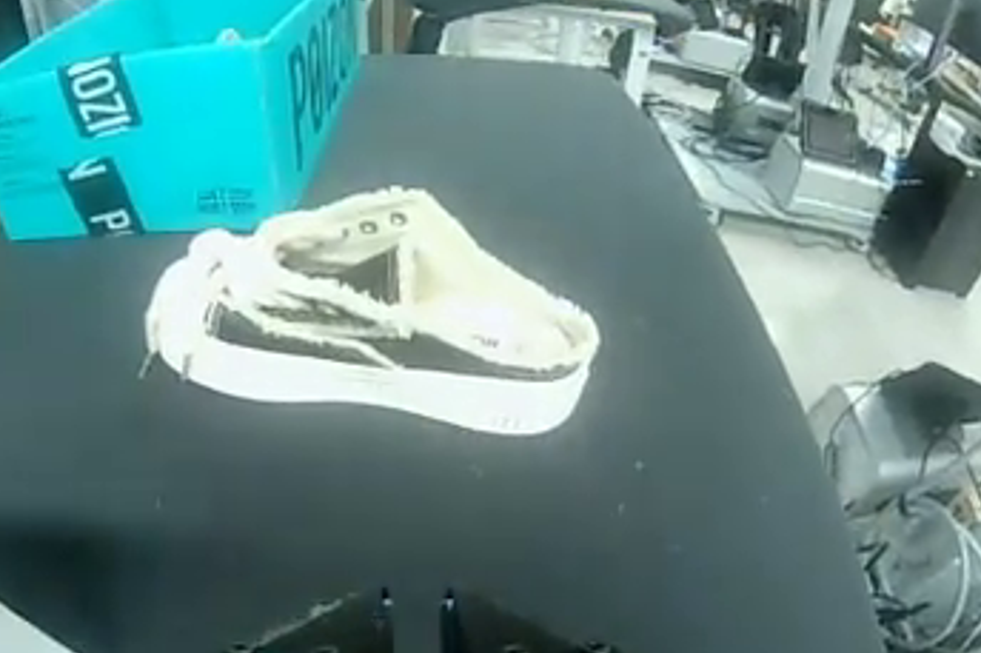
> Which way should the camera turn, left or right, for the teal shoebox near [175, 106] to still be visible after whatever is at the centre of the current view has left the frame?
Left
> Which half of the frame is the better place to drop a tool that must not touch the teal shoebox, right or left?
Right
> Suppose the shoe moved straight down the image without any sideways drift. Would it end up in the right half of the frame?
No
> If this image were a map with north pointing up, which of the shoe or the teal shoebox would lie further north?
The teal shoebox
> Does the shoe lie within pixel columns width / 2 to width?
No
